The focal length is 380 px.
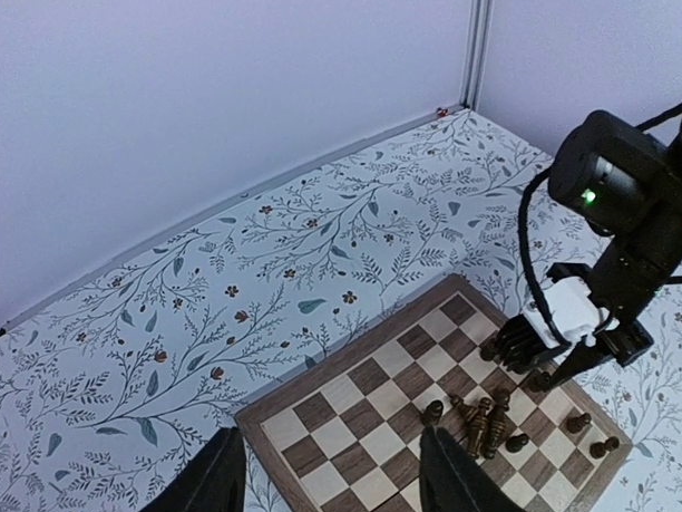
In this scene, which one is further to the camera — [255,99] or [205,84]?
[255,99]

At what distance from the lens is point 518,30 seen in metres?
0.599

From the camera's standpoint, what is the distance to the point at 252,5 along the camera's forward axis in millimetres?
409

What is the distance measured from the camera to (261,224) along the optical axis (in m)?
0.520

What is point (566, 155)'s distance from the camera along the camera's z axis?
8.88 inches

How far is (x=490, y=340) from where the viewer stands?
0.350 meters

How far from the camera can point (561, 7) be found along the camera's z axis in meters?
0.499

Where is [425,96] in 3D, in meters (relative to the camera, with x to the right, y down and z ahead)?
(0.173, -0.324, 0.716)

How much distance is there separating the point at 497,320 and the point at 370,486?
215 millimetres

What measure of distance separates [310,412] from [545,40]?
72.3 centimetres

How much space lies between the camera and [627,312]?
22.8cm

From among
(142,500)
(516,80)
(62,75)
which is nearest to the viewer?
(142,500)

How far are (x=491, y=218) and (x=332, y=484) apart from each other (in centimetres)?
41.1

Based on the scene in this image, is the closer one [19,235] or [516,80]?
[19,235]

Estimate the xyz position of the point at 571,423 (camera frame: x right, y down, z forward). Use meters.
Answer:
(0.222, 0.160, 0.296)

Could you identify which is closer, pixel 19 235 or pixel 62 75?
pixel 62 75

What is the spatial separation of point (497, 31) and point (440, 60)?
0.467ft

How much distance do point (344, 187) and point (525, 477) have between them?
449 millimetres

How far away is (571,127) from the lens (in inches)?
24.32

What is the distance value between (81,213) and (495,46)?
2.650 ft

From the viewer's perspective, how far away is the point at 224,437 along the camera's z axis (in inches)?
3.29

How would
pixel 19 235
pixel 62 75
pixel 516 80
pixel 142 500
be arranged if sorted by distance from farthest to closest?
pixel 516 80 → pixel 19 235 → pixel 62 75 → pixel 142 500

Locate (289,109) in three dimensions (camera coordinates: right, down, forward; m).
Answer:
(-0.079, -0.225, 0.552)
